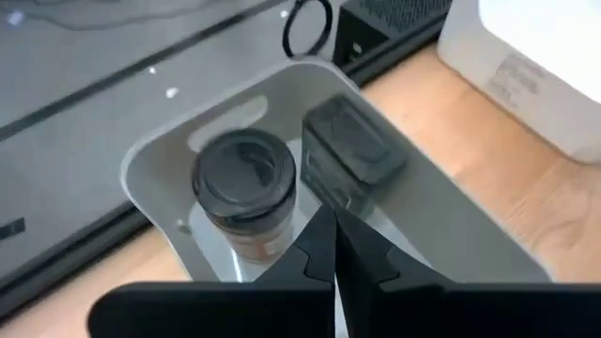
Width across the black lid at pixel x=245, y=169, please. Give it in m. Round it. Just the number. 0.04
The black lid at pixel x=245, y=169 is how far from the camera? Give it in m. Round it. Just the number. 0.12
